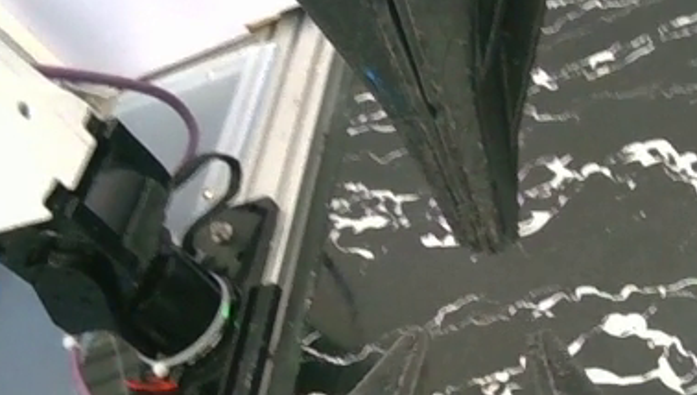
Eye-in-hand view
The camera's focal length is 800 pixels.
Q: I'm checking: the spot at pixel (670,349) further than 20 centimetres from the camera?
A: yes
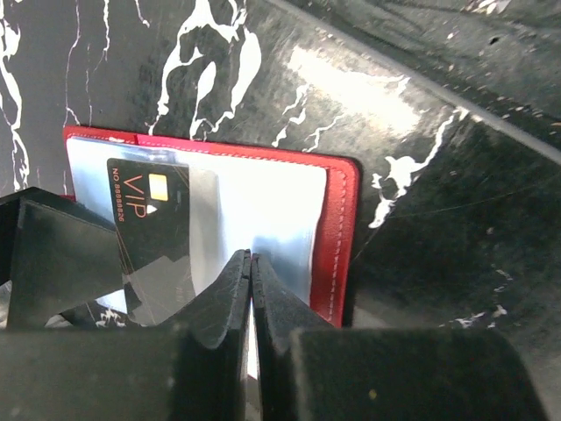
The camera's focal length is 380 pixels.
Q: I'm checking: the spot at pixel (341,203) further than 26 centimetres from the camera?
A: no
